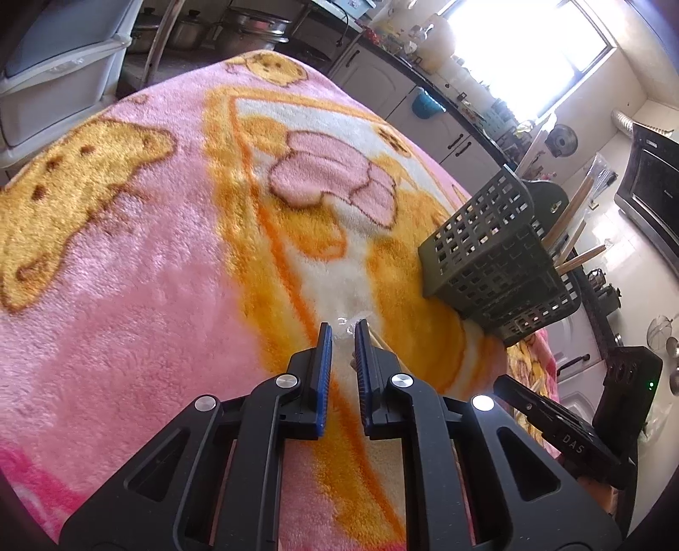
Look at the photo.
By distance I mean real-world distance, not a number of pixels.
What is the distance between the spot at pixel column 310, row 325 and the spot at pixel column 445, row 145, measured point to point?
1509 millimetres
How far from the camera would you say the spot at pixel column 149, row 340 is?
85 millimetres
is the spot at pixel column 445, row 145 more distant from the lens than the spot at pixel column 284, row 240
yep
